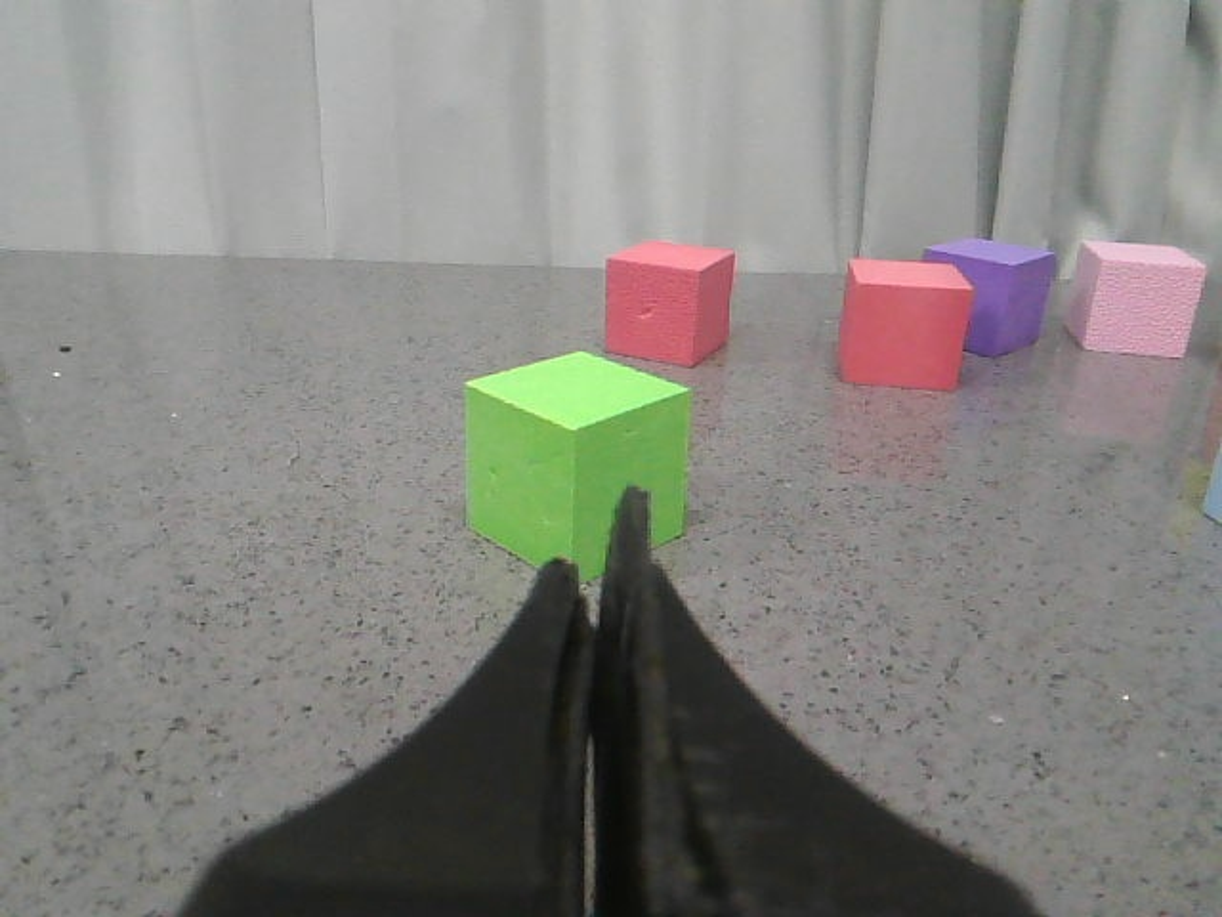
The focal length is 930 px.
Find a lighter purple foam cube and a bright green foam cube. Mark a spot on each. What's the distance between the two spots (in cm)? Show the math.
Lighter purple foam cube: pixel (1012, 276), depth ≈ 57.0 cm
Bright green foam cube: pixel (569, 428), depth ≈ 30.9 cm
Offset across the image ≈ 27.1 cm
Depth offset = 57.0 − 30.9 = 26.1 cm
Straight-line distance = √(offset across the image² + depth offset²) = √(27.1² + 26.1²) = 37.6 cm
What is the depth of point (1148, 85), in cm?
73.7
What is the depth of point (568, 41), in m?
0.734
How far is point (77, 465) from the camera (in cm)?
41.2
